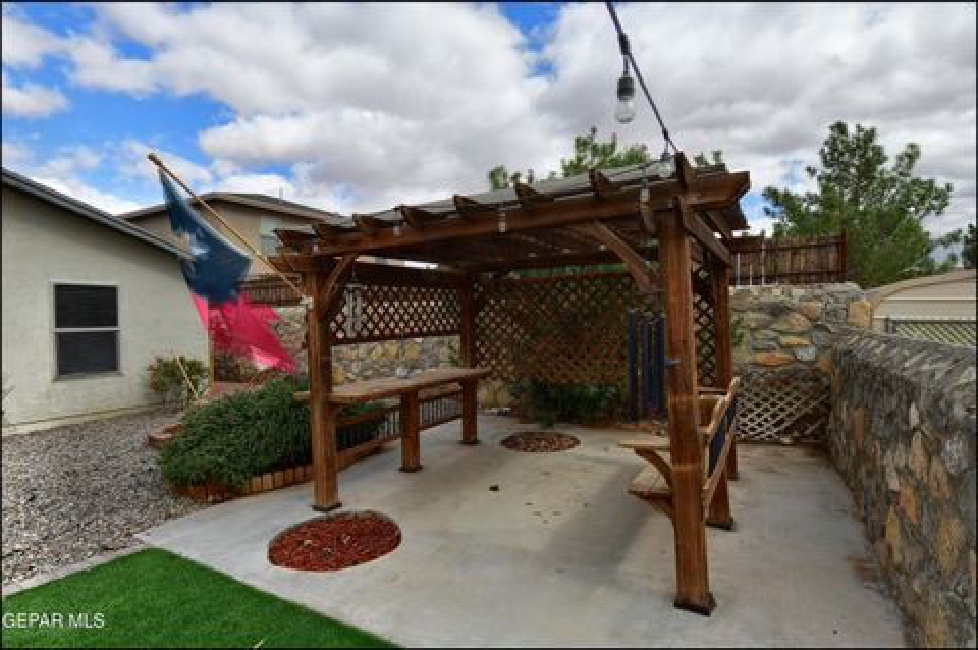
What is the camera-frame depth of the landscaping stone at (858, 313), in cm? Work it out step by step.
Edges: (860, 298), (860, 328)
Physical span across the view ≈ 31.2 cm
Apparent span = 328 − 298 = 30 px
Focal length ≈ 480 px
Depth = focal length × physical span / apparent span = 480 × 31.2 / 30 = 499.2 cm
